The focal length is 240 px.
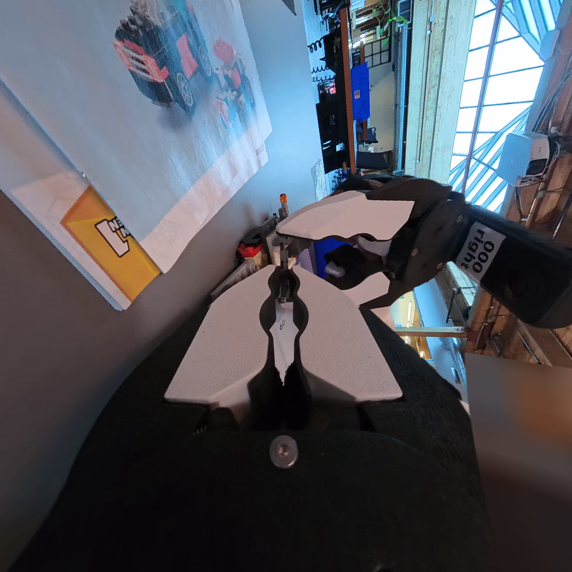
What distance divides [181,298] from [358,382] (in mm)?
84

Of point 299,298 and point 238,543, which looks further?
point 299,298

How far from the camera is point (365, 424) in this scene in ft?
0.196

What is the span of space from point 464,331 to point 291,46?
586.0cm

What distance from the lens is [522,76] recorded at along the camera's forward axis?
4.005m

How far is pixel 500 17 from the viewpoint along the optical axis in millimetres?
4143

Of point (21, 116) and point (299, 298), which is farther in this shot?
point (299, 298)

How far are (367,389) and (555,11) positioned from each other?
6132 mm

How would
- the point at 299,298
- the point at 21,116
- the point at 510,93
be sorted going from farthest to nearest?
1. the point at 510,93
2. the point at 299,298
3. the point at 21,116

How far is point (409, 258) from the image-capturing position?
7.14 inches

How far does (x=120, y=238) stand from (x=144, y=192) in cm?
2.2

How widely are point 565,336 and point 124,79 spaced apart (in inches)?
196.61

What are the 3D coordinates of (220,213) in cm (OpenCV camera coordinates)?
(-4.0, -4.4, 14.4)

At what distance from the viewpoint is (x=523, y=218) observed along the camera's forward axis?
3.438m

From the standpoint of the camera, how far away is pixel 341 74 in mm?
1365

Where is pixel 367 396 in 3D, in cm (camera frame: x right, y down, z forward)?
(2.2, 2.9, 6.4)

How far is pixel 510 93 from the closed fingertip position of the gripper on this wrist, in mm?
6635

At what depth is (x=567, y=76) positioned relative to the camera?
262.9 cm

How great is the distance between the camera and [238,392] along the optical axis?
2.58 inches

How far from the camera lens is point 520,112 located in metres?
4.142

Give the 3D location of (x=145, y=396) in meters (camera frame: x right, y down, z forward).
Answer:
(-0.037, 0.029, 0.064)

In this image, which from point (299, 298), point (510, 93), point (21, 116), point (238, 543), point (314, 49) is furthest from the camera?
point (510, 93)

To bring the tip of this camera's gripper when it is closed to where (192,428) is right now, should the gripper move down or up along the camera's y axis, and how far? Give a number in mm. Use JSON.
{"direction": "down", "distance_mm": 43}

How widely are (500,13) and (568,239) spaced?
4165mm

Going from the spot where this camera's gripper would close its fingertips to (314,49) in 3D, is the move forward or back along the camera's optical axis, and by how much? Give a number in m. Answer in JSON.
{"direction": "forward", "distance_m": 1.417}

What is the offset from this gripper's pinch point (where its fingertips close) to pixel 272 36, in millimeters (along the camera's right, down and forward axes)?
(-14, -263, 118)

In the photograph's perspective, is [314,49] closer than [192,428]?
No
